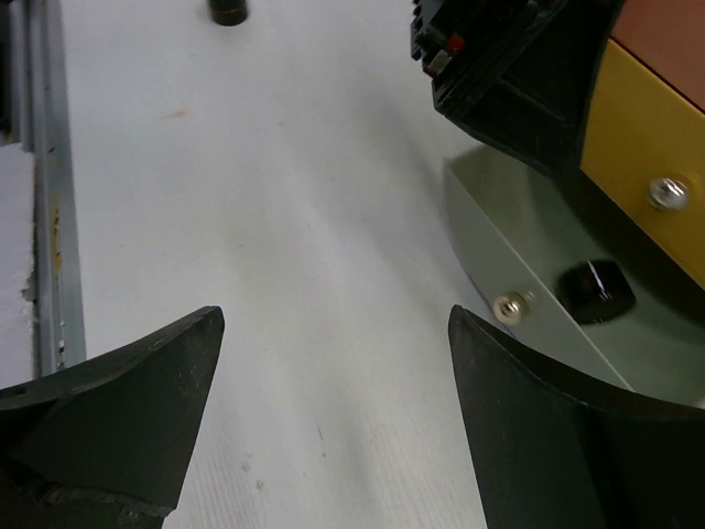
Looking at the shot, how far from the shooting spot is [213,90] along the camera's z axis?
45.8 cm

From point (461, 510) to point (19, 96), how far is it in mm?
568

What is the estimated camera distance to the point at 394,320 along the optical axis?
0.354 meters

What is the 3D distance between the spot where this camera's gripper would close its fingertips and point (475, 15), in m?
0.139

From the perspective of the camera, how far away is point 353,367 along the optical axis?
1.101ft

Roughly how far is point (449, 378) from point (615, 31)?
0.823ft

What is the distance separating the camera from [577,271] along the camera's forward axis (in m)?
0.322

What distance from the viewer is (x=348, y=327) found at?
350 millimetres

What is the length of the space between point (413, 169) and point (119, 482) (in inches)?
14.98

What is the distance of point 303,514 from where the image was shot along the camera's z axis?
29.1 centimetres

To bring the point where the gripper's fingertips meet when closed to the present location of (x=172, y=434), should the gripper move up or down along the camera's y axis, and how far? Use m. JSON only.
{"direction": "down", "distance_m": 0.026}

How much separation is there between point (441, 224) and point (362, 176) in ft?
0.288

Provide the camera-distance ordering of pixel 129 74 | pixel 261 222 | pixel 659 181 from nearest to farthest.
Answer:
pixel 659 181, pixel 261 222, pixel 129 74

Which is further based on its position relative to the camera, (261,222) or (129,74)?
(129,74)

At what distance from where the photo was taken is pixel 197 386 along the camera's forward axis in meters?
0.129

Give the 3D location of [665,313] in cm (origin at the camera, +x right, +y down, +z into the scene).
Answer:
(23.8, 3.2, 32.5)

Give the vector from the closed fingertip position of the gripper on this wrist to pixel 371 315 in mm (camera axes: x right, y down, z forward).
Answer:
(22, 20, 206)

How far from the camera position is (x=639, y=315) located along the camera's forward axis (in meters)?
0.332

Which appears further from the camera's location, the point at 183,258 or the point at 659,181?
the point at 183,258

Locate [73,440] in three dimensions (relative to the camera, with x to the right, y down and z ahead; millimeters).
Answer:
(-47, 28, 71)

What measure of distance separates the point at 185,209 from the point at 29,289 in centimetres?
14.1

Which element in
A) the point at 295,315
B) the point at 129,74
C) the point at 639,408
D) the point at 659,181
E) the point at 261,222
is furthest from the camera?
the point at 129,74

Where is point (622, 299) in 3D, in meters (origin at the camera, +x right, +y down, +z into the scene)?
(0.192, 0.020, 0.304)

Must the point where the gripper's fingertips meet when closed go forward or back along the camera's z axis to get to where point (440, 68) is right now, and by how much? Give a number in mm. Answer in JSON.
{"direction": "forward", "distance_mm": 42}

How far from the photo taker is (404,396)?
328 mm

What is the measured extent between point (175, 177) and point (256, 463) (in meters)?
0.266

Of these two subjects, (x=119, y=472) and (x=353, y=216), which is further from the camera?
(x=353, y=216)
